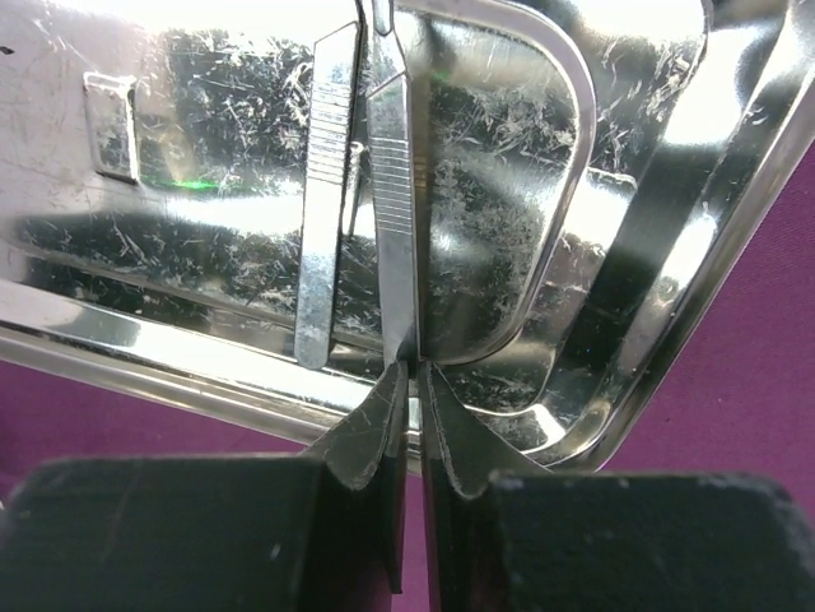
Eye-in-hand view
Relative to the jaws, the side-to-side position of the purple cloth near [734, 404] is 93 millimeters right.
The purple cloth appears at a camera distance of 143 millimeters.
